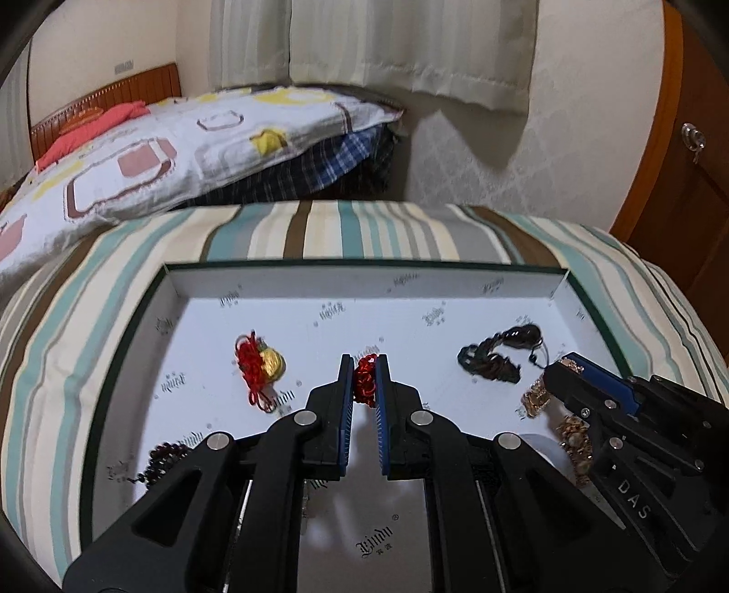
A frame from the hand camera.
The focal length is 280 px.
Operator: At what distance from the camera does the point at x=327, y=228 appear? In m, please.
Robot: Roughly 0.256 meters.
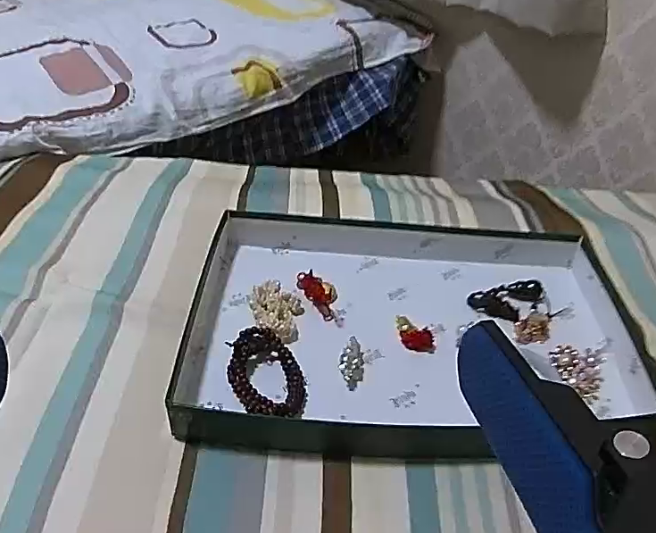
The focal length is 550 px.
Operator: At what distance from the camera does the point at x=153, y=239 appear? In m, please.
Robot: Roughly 0.469 meters.
